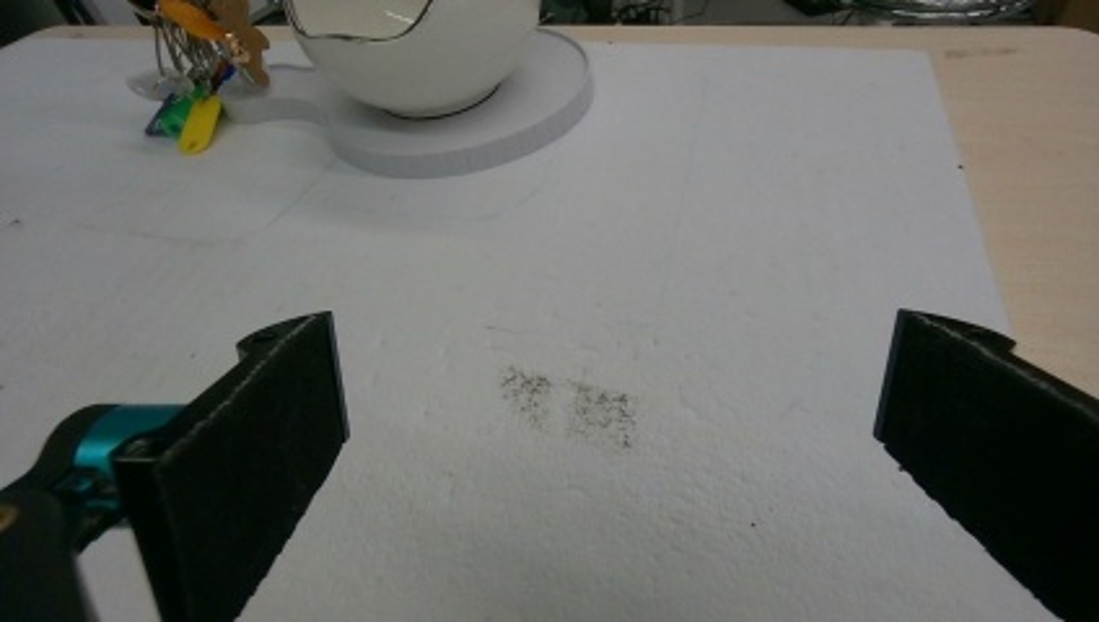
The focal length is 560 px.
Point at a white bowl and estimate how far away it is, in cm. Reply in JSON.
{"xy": [418, 55], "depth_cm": 26.8}
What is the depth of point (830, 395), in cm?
18.6
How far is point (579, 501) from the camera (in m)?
0.172
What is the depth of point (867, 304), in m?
0.210
